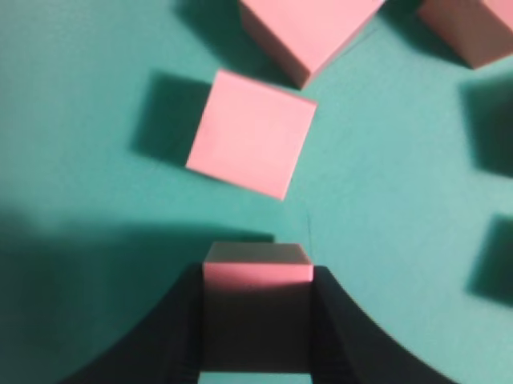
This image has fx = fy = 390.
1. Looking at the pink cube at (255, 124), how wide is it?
3.0 centimetres
